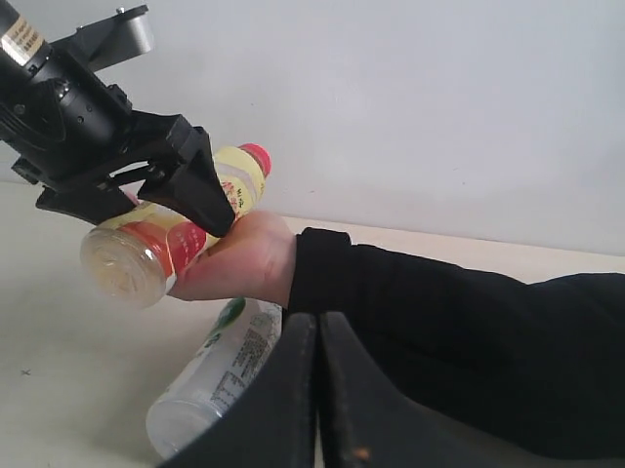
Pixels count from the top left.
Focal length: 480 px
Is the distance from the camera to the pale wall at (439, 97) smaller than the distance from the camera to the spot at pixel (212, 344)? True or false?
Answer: false
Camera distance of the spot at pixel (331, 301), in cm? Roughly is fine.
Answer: 32
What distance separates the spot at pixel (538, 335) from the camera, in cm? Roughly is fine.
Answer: 30
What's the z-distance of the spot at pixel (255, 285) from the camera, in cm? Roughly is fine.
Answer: 32
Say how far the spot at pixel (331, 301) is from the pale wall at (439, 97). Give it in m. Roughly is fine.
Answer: 0.41
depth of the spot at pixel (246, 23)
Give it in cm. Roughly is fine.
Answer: 64
